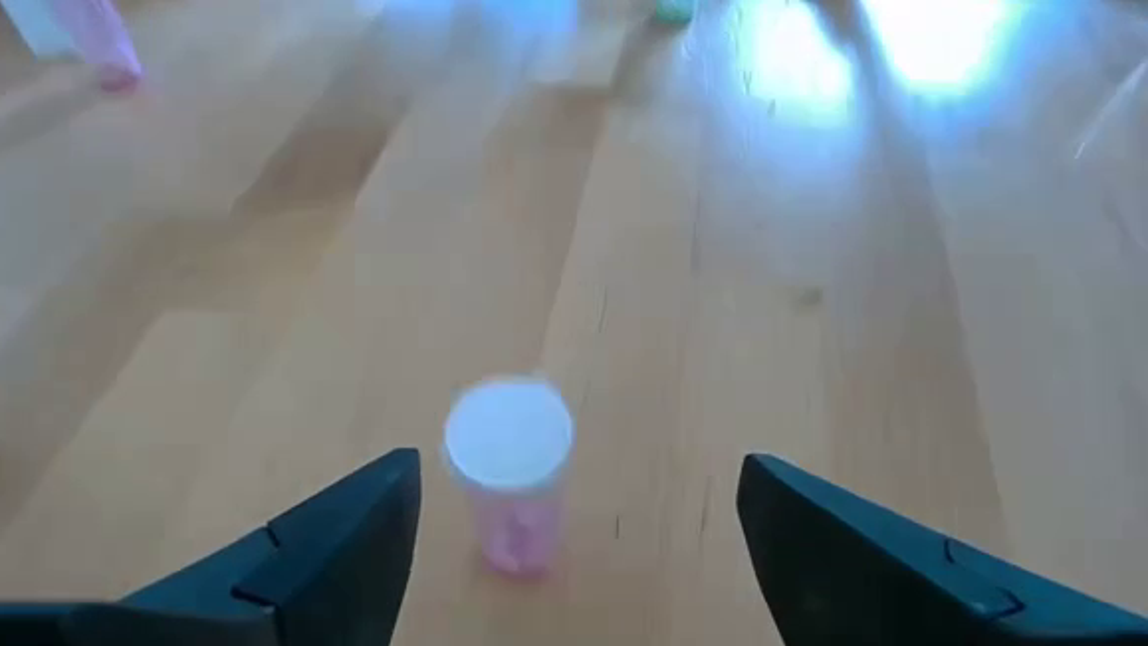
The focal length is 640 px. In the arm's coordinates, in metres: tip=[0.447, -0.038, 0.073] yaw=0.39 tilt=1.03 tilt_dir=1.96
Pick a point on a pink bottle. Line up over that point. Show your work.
Pink bottle: at (510, 427)
Spot straight below the gripper: (555, 619)
Error right in the image ≈ -0.011 m
Error up in the image ≈ 0.020 m
Image right, in the arm's axes = (cos(yaw), sin(yaw)) = (cos(0.39), sin(0.39)) = (0.925, 0.380)
Image up, in the arm's axes = (-sin(yaw), cos(yaw)) = (-0.380, 0.925)
Move = error right × image right + error up × image up = -0.011 × (0.925, 0.380) + 0.020 × (-0.380, 0.925) = (-0.018, 0.014) m
Target = tip + move = (0.447, -0.038) + (-0.018, 0.014) = (0.429, -0.024) m
Length of the move = √((-0.018)² + 0.014²) = 0.023 m
Already lined up (within 0.02 m)? 0.023 ≥ 0.02, so no
